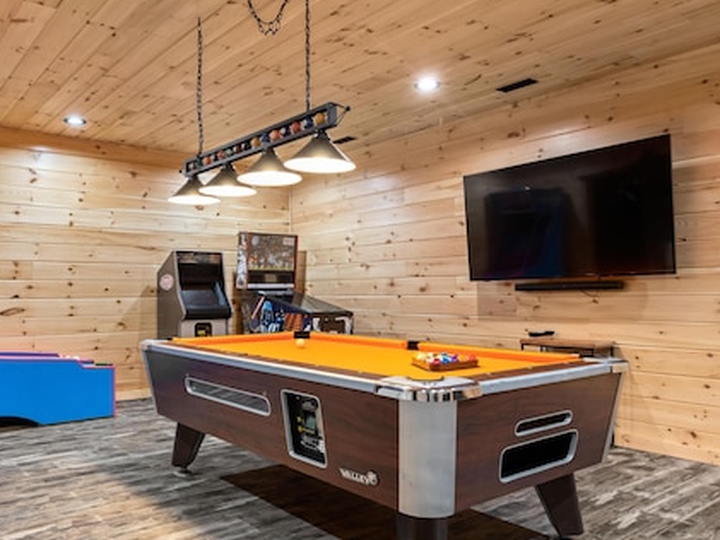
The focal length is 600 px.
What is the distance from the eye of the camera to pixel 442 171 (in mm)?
5425

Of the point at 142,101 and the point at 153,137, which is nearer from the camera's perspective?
the point at 142,101

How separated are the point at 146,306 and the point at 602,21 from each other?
4.63m

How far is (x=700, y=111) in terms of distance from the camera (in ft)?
13.1

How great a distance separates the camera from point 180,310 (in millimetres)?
5590

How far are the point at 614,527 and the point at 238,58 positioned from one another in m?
3.29

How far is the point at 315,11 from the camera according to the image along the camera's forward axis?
3.19 metres

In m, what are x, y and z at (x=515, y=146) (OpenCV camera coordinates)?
(1.20, -0.96, 4.90)

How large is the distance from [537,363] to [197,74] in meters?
2.88

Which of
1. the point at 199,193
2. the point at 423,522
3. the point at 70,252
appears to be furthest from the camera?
the point at 70,252

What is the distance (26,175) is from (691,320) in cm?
542

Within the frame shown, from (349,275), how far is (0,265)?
3.32 m

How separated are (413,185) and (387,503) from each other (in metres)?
4.04

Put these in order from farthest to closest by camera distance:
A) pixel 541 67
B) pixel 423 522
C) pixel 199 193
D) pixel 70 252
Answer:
pixel 70 252, pixel 541 67, pixel 199 193, pixel 423 522

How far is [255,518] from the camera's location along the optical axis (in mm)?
2736

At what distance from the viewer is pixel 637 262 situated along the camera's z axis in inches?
159

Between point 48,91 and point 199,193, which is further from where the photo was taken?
point 48,91

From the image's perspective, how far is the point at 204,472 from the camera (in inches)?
134

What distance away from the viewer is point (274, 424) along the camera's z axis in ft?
7.89

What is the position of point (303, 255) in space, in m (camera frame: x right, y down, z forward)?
(-0.66, -0.16, 6.92)

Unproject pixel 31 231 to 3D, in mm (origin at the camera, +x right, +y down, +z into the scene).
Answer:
(-3026, -358, 5295)

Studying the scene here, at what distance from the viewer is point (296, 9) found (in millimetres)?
3155

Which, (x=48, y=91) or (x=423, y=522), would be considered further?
(x=48, y=91)
